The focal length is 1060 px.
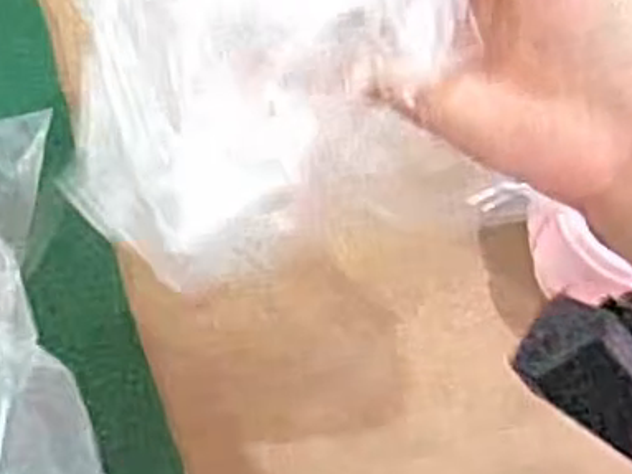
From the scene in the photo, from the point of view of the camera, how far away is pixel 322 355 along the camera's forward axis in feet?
1.809

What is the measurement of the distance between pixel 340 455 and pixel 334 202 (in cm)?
14.0

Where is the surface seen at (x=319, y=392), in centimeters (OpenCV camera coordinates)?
(0.1, 7.8, 54.3)

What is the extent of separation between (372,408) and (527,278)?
0.376 feet

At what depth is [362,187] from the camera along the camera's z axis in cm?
59.8

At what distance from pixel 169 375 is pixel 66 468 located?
0.105 meters

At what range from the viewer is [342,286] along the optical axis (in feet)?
1.875

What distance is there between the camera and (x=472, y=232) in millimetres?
596

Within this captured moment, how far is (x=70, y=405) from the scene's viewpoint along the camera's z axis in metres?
0.447

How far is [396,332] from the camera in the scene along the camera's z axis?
0.561 metres

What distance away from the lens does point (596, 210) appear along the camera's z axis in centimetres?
31.2

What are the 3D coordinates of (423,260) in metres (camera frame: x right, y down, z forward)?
(0.058, 0.012, 0.589)

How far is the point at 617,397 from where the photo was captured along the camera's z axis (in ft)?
1.051

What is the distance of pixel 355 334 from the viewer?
55.8cm

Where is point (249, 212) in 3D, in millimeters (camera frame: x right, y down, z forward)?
(-19, -7, 302)
